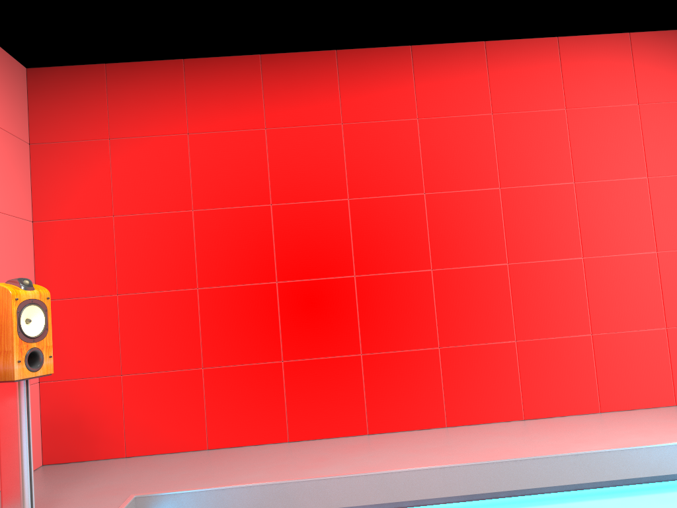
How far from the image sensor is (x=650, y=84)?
395 cm

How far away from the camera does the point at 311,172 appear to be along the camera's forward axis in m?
3.80

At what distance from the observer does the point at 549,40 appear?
395 cm

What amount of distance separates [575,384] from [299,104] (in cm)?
254

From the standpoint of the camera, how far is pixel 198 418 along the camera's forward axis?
364cm

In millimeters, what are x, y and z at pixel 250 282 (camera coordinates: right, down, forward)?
(-556, 178, 3722)

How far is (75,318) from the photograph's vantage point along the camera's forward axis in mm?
3651

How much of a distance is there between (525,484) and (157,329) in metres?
2.30

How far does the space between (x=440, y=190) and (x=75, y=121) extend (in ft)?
7.84

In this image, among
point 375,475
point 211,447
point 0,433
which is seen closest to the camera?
point 0,433

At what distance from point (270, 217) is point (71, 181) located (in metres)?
1.28

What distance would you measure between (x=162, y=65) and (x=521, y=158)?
7.98 feet

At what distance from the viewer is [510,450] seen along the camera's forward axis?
308 centimetres

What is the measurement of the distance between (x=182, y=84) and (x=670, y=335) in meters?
3.57

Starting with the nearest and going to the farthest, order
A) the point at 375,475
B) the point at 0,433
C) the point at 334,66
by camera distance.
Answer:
the point at 0,433
the point at 375,475
the point at 334,66

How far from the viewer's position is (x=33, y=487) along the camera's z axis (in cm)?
241

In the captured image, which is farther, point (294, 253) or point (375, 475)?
point (294, 253)

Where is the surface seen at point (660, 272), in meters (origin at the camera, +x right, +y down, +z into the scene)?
(2.11, 0.12, 3.85)

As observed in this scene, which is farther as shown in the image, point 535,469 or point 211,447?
point 211,447

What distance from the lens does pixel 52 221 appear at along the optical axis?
3696 millimetres

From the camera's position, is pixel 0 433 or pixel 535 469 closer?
pixel 0 433

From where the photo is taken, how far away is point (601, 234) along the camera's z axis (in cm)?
385

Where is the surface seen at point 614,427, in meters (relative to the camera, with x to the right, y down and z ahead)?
(1.58, 1.00, 3.37)
